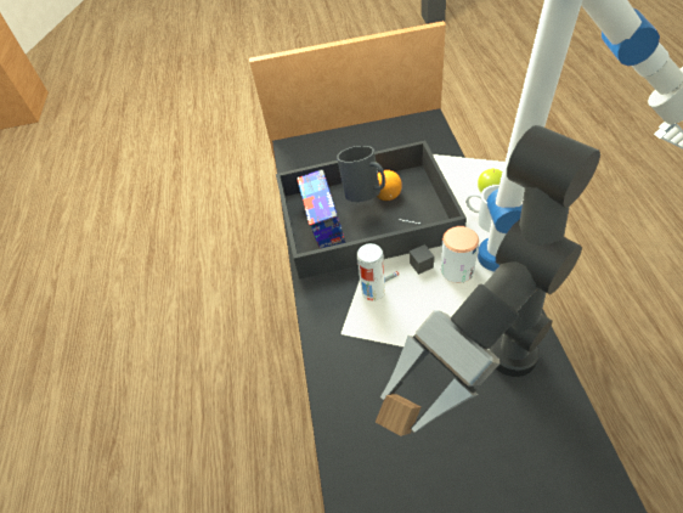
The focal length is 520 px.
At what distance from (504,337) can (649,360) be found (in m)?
1.097

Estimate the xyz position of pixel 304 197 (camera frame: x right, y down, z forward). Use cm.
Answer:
(-8.8, -14.0, 124.4)

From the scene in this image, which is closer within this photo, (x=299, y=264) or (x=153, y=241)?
(x=299, y=264)

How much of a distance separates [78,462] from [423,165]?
1482 millimetres

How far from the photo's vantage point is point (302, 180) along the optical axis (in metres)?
1.285

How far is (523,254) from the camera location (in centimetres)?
63.2

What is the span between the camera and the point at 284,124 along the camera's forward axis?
1.575 metres

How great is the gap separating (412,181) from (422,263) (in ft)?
1.021

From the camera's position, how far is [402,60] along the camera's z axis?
148.9cm

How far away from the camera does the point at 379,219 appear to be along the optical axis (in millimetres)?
1307

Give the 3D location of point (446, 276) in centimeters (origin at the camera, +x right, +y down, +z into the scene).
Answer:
(23.3, 4.5, 115.3)

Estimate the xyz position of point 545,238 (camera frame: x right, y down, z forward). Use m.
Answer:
(0.241, -0.021, 0.620)

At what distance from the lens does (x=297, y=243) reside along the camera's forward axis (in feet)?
4.204

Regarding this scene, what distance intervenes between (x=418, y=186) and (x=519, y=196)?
38.7 centimetres

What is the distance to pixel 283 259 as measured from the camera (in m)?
2.220

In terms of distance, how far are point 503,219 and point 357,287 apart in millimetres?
346

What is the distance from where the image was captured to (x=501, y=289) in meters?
0.640

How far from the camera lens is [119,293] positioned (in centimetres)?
218.8

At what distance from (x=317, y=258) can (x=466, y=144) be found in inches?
65.81
